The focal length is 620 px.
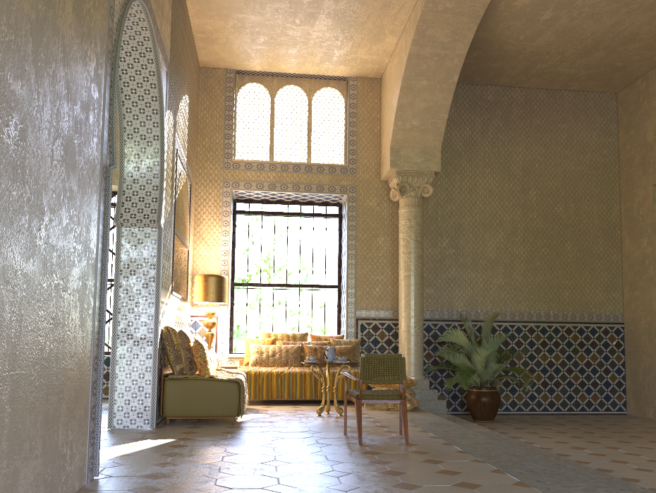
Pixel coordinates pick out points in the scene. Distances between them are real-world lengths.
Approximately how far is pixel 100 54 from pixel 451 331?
10.1 m

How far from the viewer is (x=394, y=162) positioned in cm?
1456

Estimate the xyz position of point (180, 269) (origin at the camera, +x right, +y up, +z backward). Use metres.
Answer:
(-3.17, -0.50, -13.41)

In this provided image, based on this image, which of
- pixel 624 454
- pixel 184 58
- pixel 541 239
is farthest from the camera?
pixel 541 239

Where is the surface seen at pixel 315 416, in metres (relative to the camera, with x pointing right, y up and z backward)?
(-0.23, -3.11, -11.27)

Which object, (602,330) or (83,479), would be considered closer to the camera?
(83,479)

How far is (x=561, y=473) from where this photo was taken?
21.3ft

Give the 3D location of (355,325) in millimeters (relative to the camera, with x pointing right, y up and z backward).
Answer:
(657, -1902, -14999)

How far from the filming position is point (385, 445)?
26.7ft

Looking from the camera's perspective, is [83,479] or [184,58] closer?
[83,479]

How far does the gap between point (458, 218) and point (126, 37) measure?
30.6 ft

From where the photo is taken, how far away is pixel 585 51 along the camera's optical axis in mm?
14426

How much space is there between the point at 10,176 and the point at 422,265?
1142cm

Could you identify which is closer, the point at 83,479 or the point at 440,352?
the point at 83,479

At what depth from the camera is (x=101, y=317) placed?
6.23 metres

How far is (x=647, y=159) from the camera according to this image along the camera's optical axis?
15.2 meters

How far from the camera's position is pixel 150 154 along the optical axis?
9.98 metres

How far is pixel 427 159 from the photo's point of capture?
577 inches

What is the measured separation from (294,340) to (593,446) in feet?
22.3

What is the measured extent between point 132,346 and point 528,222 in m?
10.5

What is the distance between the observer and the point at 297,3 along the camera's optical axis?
12608 mm

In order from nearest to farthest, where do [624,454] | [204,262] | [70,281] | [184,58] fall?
[70,281], [624,454], [184,58], [204,262]

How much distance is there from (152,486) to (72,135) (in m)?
3.20
